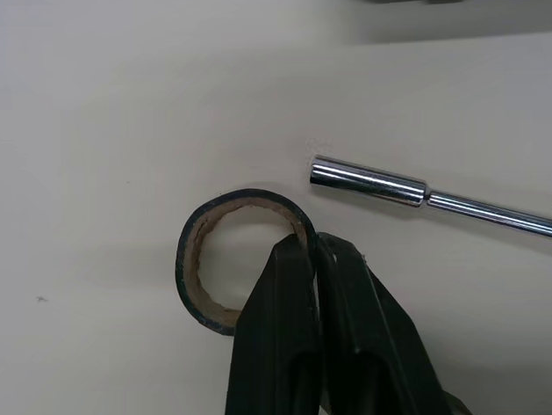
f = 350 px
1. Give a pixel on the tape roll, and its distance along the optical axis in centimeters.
(x=182, y=260), 9.5 centimeters
